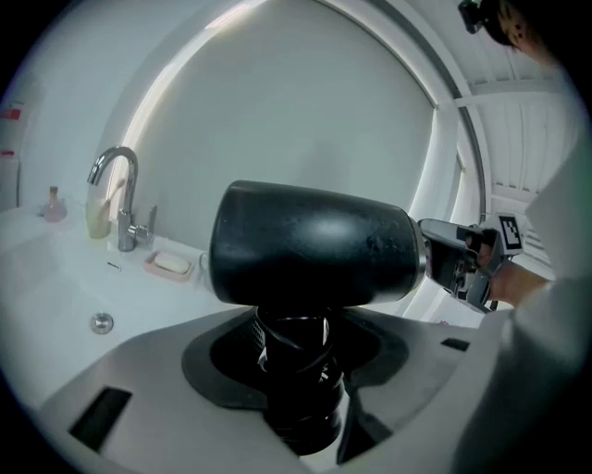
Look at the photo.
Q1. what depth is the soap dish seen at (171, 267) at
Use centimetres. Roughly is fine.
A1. 32 centimetres

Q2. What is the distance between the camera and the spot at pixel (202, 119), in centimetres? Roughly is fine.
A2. 37 centimetres

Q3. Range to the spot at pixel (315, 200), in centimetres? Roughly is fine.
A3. 8 centimetres

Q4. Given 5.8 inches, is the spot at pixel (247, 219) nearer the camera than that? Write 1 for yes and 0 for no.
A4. 1

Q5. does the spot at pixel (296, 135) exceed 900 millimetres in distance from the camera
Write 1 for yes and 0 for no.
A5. 0

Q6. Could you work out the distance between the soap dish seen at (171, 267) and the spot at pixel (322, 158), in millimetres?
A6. 691 millimetres

